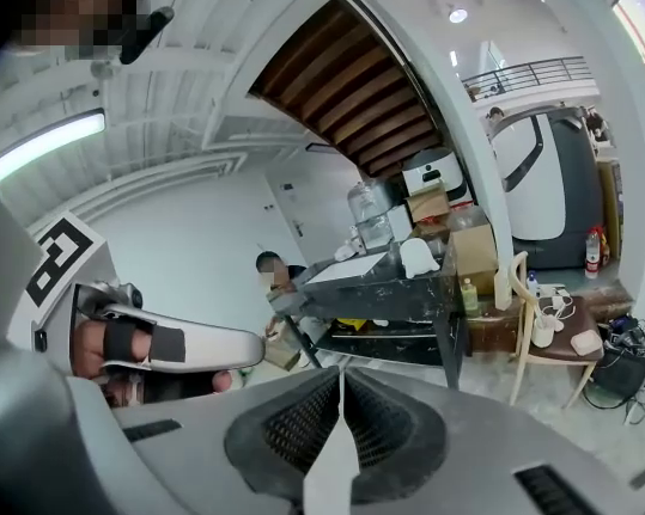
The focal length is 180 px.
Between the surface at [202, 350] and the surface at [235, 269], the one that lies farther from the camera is the surface at [235, 269].
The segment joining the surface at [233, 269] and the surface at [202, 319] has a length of 0.80 metres.
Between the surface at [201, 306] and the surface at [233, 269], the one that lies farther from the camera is the surface at [233, 269].
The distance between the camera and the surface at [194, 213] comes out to 2.27 metres.
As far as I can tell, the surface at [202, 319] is 2.11 metres from the camera.
